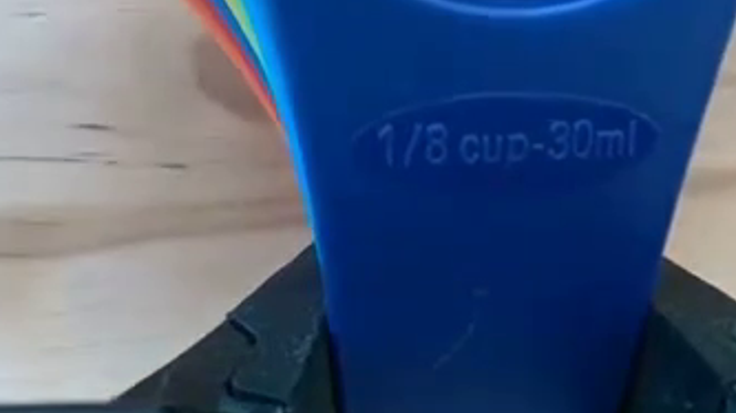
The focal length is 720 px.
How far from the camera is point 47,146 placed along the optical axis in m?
0.138

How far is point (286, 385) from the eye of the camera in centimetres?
6.4

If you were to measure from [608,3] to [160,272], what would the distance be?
0.358 feet

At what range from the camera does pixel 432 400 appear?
0.287 ft

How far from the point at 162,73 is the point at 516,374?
0.087 m

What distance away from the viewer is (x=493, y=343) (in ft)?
0.270

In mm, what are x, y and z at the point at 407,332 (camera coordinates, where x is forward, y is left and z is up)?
(81, -5, -14)

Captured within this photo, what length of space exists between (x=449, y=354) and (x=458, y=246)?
15 mm

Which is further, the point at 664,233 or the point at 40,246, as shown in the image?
the point at 40,246

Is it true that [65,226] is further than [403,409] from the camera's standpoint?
Yes

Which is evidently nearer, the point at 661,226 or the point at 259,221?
the point at 661,226

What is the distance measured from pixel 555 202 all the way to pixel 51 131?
0.103 metres

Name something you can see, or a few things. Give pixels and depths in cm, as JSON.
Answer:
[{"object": "blue top handle", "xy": [482, 283], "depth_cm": 7.8}]

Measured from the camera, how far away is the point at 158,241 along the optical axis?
0.144 meters

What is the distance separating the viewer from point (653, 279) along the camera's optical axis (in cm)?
7.8

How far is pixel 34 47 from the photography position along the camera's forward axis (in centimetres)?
13.3

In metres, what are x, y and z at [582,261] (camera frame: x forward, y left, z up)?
(0.076, -0.023, -0.006)

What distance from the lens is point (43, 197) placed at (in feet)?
0.463
